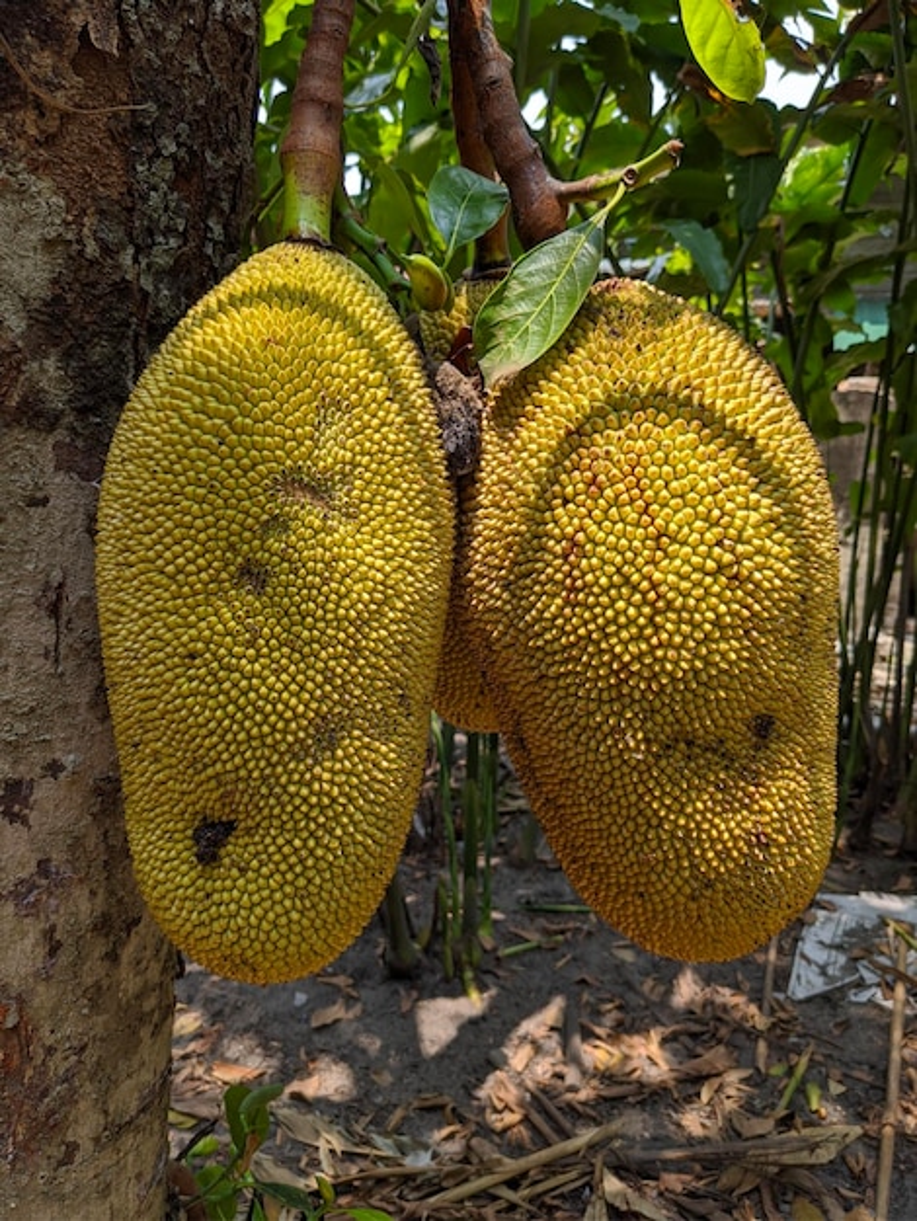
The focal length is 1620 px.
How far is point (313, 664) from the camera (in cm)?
85.0
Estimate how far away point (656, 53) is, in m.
1.666
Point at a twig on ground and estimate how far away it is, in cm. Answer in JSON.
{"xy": [892, 1085], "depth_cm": 157.3}
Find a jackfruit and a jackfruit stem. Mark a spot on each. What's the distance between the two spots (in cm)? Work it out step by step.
Jackfruit: pixel (274, 611), depth ~ 84.6 cm
Jackfruit stem: pixel (623, 176), depth ~ 97.6 cm
Gap across the image ~ 32.7 cm
Depth gap = 97.6 - 84.6 = 13.0 cm
Straight-line distance = sqrt(gap across the image**2 + depth gap**2) = sqrt(32.7**2 + 13.0**2) = 35.2 cm
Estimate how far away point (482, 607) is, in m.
0.949
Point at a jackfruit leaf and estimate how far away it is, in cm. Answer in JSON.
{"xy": [537, 299], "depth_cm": 92.0}
